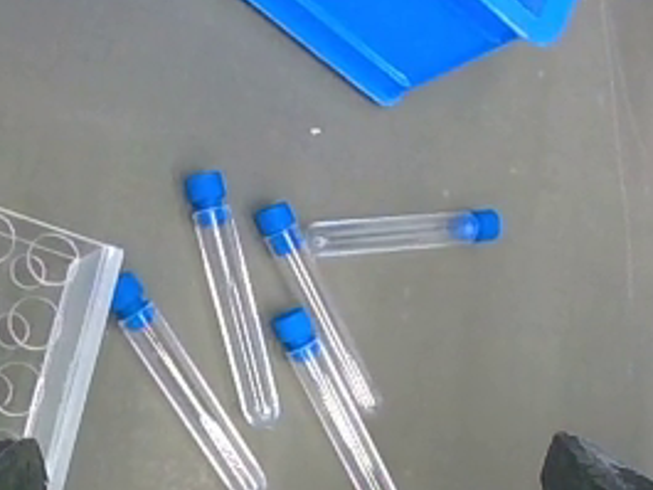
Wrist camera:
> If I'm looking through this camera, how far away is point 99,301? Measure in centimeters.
Somewhere near 27.5 centimeters.
